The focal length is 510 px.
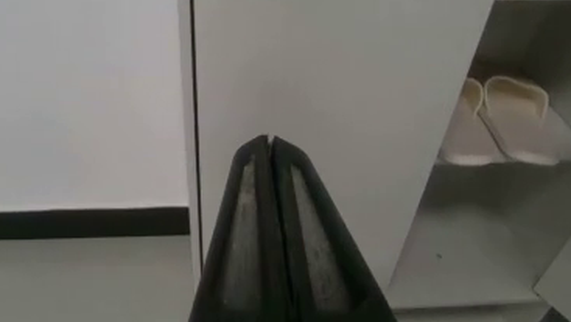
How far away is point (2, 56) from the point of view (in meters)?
0.63

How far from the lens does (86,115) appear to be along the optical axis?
709 mm

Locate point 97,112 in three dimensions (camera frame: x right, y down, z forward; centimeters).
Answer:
(-27.3, -7.0, 71.0)

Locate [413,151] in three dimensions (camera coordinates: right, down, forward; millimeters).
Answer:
(118, -8, 498)

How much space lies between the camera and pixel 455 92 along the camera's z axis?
0.46 meters

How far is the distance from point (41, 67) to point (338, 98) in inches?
17.00

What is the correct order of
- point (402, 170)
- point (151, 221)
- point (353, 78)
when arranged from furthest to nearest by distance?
point (151, 221) > point (402, 170) > point (353, 78)

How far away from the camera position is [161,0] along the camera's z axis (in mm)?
619

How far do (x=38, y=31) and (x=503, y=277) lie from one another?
2.307 feet

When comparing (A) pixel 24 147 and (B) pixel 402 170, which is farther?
(A) pixel 24 147

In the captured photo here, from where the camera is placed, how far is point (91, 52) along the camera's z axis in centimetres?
64.8

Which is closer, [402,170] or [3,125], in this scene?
[402,170]

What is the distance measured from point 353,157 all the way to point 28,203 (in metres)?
0.58

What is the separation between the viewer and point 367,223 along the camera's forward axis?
0.56m

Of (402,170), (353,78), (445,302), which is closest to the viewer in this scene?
(353,78)

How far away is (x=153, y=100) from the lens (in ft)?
2.33

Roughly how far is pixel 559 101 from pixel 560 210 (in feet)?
0.46

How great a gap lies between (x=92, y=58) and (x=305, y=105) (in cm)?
36.0

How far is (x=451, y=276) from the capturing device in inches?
28.66

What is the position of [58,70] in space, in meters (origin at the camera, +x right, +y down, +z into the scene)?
(-0.306, -0.122, 0.657)

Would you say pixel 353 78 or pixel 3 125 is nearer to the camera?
pixel 353 78

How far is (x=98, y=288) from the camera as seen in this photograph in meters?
0.80

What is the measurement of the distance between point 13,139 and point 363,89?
1.789 ft
